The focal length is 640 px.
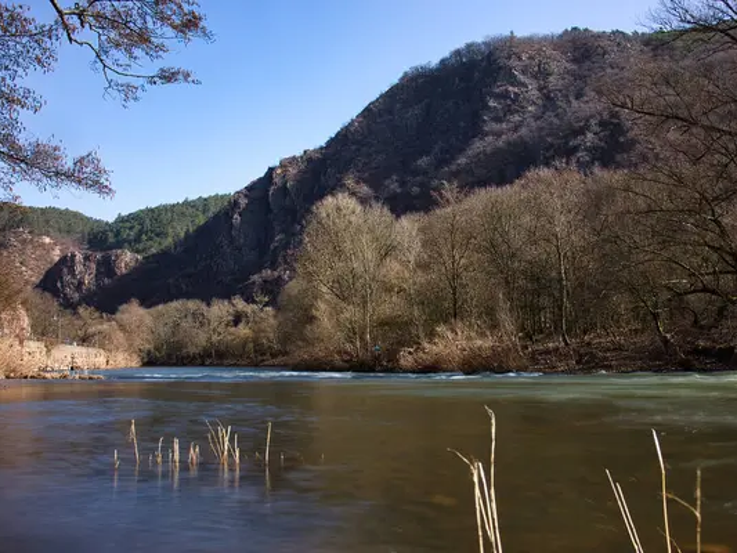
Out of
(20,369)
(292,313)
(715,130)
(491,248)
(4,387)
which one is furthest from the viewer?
(292,313)

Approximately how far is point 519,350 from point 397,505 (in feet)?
93.1

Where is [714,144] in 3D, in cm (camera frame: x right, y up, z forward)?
(1200, 458, 2208)

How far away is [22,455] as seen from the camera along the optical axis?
976cm

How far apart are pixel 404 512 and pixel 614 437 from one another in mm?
5449

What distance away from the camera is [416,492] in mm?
6859

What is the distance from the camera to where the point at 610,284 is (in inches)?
1279

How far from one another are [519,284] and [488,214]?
16.8 feet

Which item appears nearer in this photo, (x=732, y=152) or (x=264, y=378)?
(x=732, y=152)

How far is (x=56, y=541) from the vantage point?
5.29m

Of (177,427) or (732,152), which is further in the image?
(732,152)

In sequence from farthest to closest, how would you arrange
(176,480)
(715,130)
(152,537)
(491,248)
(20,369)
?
(491,248)
(20,369)
(715,130)
(176,480)
(152,537)

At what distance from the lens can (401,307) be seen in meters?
44.5

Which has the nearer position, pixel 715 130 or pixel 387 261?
pixel 715 130

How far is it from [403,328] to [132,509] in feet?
125

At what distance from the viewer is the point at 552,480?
7.25 m

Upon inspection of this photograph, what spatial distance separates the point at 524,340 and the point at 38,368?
1465 inches

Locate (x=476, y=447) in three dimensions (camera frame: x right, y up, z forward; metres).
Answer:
(1.62, -2.56, 9.54)

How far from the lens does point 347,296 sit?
45721 mm

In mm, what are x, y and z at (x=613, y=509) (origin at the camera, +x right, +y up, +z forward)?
(2322, -2210, 6032)

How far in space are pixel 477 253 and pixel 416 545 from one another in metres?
39.6

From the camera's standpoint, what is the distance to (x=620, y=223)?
33390 mm

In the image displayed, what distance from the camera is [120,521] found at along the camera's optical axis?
19.2 ft
